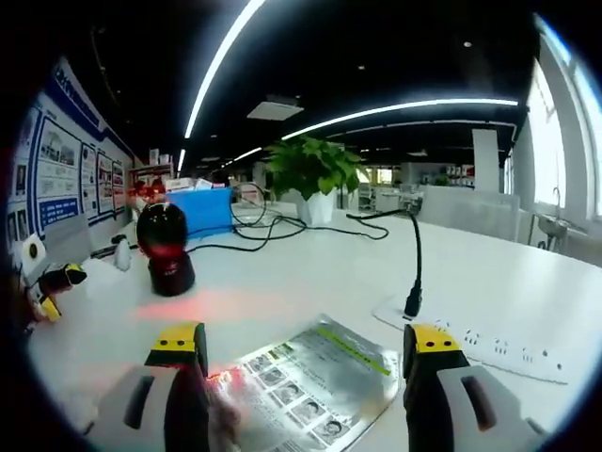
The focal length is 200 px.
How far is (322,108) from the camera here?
3.644 meters

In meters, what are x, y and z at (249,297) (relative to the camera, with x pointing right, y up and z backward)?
(-0.088, -0.090, -0.260)

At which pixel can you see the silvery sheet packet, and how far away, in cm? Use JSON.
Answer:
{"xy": [315, 381], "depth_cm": 12.8}

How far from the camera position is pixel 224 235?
570mm

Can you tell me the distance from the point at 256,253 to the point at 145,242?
25.3 centimetres

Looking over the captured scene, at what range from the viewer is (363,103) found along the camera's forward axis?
3265mm

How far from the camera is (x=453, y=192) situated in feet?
2.197

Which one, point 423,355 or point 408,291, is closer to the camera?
point 423,355

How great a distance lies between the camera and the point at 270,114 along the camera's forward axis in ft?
11.639

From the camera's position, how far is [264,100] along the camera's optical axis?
2.983 metres

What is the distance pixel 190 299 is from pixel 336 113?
449.5 centimetres

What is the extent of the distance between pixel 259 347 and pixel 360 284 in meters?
0.179

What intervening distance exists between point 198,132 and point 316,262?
5677 mm

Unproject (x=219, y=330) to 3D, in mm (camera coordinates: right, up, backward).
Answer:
(-104, -109, -186)

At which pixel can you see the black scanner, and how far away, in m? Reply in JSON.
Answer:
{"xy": [164, 246], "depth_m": 0.228}

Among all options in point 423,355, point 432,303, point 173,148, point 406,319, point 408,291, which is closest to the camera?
point 423,355

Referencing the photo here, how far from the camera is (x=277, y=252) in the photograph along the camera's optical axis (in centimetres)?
43.6

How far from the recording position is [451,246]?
1.448 ft

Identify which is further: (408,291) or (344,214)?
(344,214)

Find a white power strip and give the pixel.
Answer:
[489,347]
